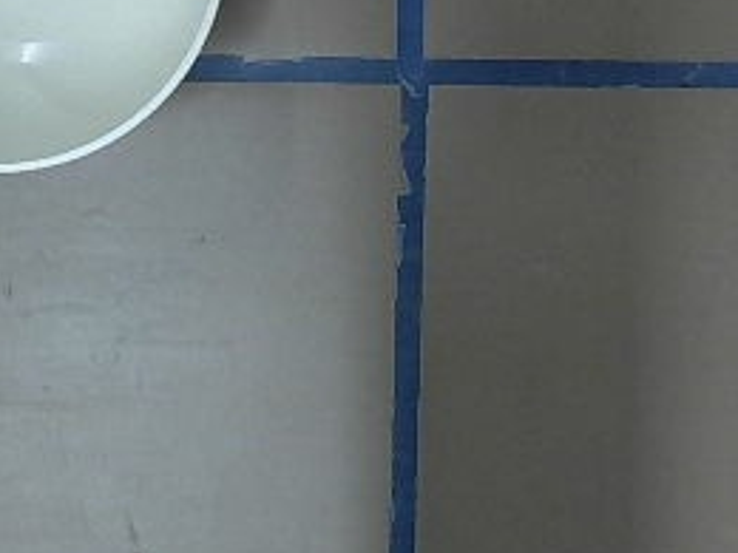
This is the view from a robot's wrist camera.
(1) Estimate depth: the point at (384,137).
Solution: ~493 millimetres
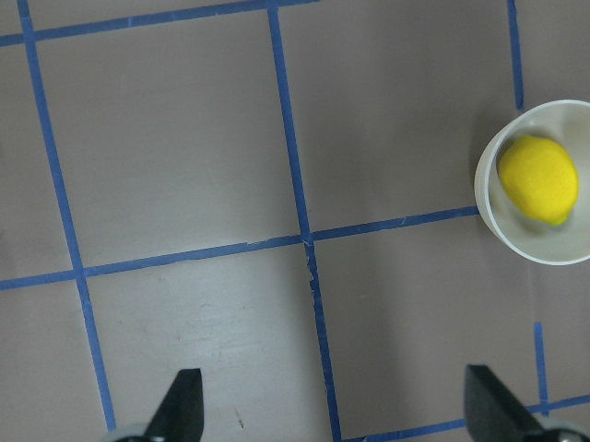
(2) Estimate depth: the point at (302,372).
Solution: ~470 millimetres
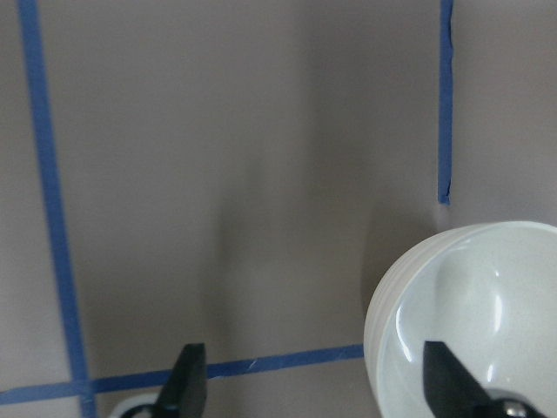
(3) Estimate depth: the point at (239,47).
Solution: ~270 millimetres
